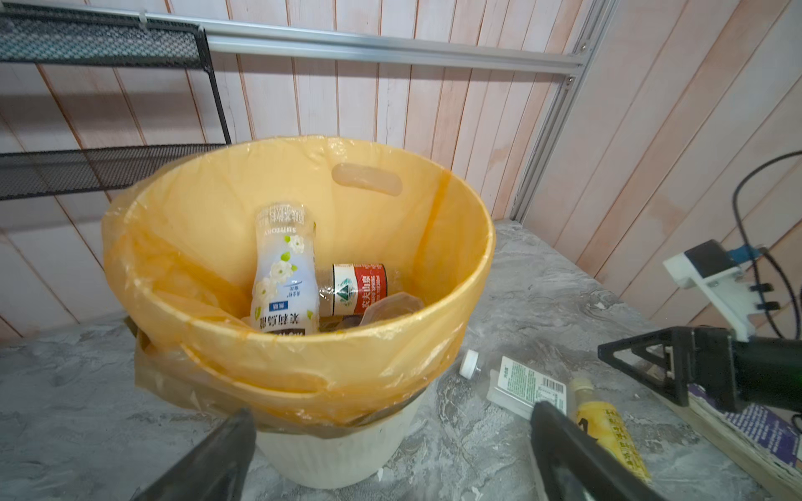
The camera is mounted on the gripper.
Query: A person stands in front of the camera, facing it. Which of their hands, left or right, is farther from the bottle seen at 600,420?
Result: right
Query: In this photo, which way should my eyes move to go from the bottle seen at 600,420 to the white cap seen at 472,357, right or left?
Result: left
